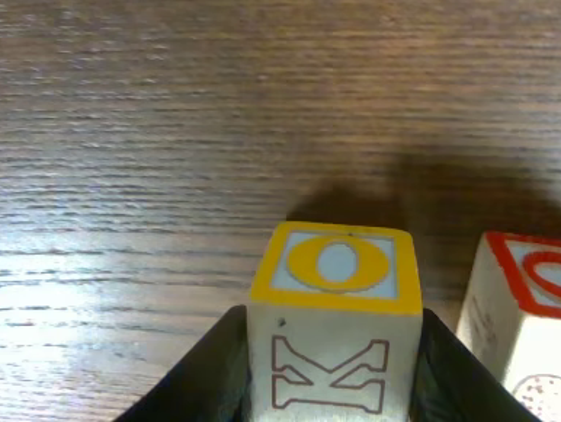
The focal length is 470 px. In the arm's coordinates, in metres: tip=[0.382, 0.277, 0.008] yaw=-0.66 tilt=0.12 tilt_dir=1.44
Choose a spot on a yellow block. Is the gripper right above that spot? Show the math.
Yellow block: pixel (380, 288)
Where the gripper would land: (327, 331)
Error right in the image ≈ 0.010 m
Error up in the image ≈ 0.015 m
Image right, in the arm's axes = (cos(yaw), sin(yaw)) = (cos(-0.66), sin(-0.66)) = (0.790, -0.613)
Image up, in the arm's axes = (-sin(yaw), cos(yaw)) = (0.613, 0.790)
Move = error right × image right + error up × image up = 0.010 × (0.790, -0.613) + 0.015 × (0.613, 0.790) = (0.017, 0.006) m
New position = tip + move = (0.382, 0.277) + (0.017, 0.006) = (0.399, 0.283) m
Length of the move = √(0.017² + 0.006²) = 0.018 m
Lined up (within 0.02 m)? 0.018 < 0.02, so yes
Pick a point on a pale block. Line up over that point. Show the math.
Pale block: pixel (335, 307)
Where the gripper would land: (327, 331)
Error right in the image ≈ 0.002 m
Error up in the image ≈ 0.015 m
Image right, in the arm's axes = (cos(yaw), sin(yaw)) = (cos(-0.66), sin(-0.66)) = (0.790, -0.613)
Image up, in the arm's axes = (-sin(yaw), cos(yaw)) = (0.613, 0.790)
Move = error right × image right + error up × image up = 0.002 × (0.790, -0.613) + 0.015 × (0.613, 0.790) = (0.011, 0.011) m
New position = tip + move = (0.382, 0.277) + (0.011, 0.011) = (0.393, 0.288) m
Length of the move = √(0.011² + 0.011²) = 0.016 m
Lined up before moving (within 0.02 m)? 0.016 < 0.02, so yes
